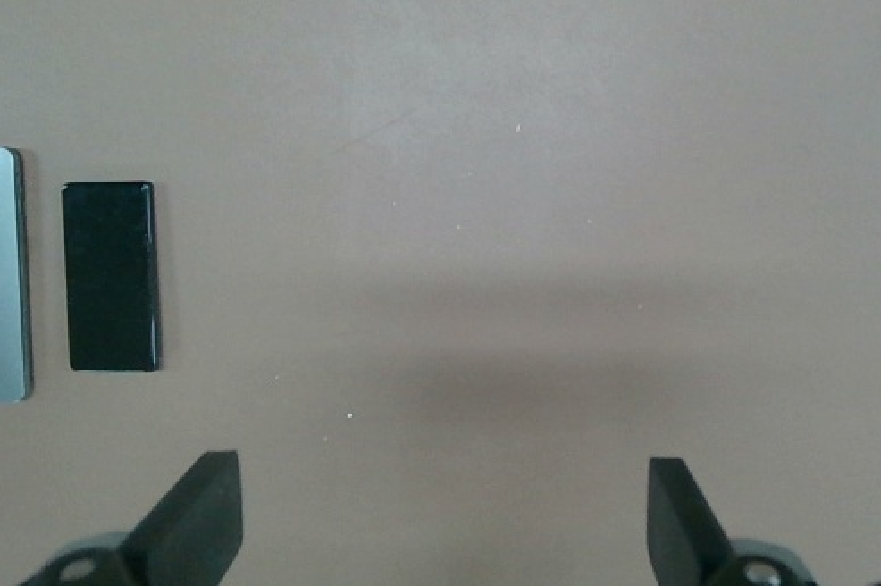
Q: Length of the slim black phone at x=109, y=217? Use mm. Use a full sentence.
A: The longest measurement of the slim black phone at x=109, y=217 is around 156 mm.
Q: width of the slim black phone at x=109, y=217? Use mm. Use a full sentence.
A: The slim black phone at x=109, y=217 is roughly 76 mm across.
